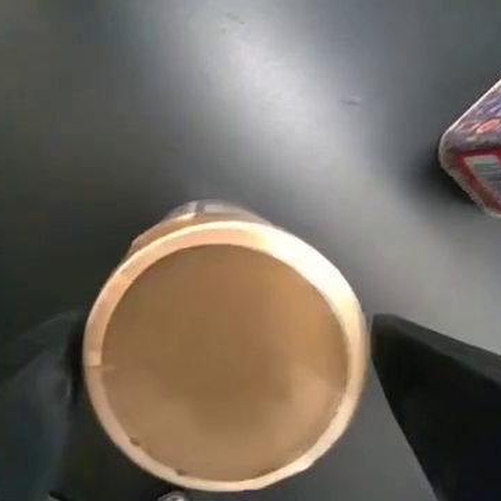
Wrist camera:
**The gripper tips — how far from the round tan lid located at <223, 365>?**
About 0.9 inches from the round tan lid located at <223, 365>.

